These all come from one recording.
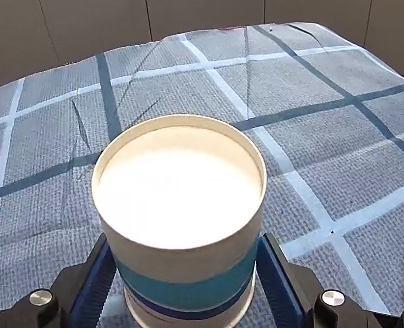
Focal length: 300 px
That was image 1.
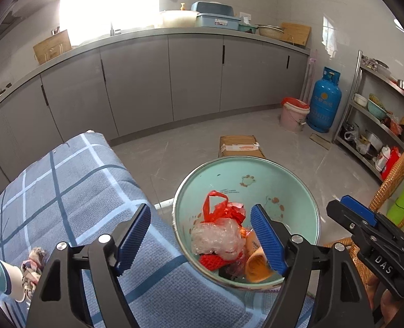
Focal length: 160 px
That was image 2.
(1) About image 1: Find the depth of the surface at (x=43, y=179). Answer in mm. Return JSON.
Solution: {"estimate_mm": 196}
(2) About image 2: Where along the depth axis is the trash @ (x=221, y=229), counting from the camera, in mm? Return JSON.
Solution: {"estimate_mm": 248}
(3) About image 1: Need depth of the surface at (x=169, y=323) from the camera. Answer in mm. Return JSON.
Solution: {"estimate_mm": 104}
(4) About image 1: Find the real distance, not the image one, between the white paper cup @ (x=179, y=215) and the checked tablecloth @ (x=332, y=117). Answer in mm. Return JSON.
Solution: {"estimate_mm": 201}
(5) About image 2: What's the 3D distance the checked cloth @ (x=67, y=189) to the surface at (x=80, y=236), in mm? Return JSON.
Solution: {"estimate_mm": 106}
